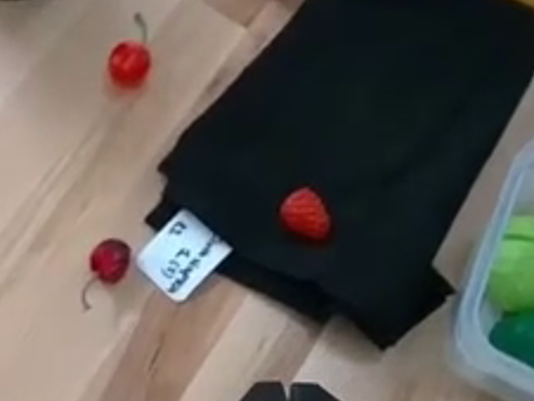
Q1. In image coordinates where x increases rightward, what sign, positive or negative, does the horizontal displacement from the red berry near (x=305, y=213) to the small white tag near (x=180, y=258) have?
A1. negative

Q2. Was the camera aimed too far left to have the small white tag near (x=180, y=258) centred?
A2. no

Q3. Suppose the photo is turned upside down. Does the small cherry near (x=133, y=55) end up nearer the top than the red berry?
A3. no

Q4. If a scanner read the photo column by column starting from the right, which would it reach first: the red berry or the small cherry near (x=133, y=55)?
A4. the red berry

